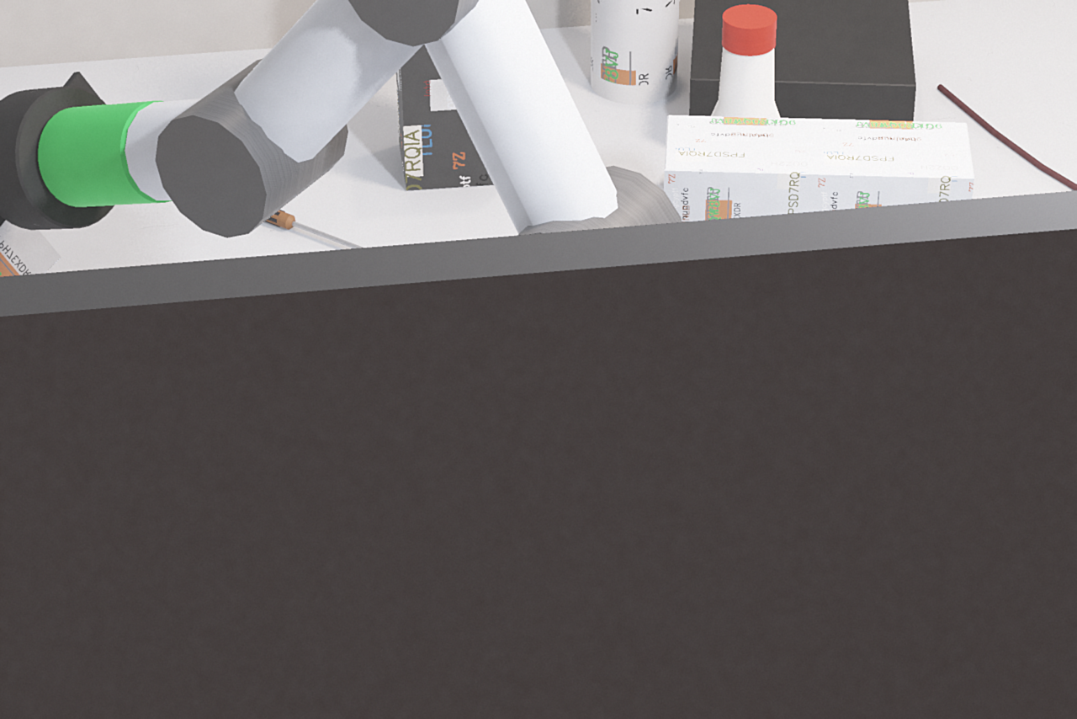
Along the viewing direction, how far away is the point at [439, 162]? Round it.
approx. 1.8 meters
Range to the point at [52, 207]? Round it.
approx. 1.4 meters
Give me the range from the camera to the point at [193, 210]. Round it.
approx. 1.4 meters
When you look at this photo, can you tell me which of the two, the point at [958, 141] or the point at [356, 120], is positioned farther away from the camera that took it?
the point at [356, 120]
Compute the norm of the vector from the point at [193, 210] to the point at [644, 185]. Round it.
approx. 0.2 meters
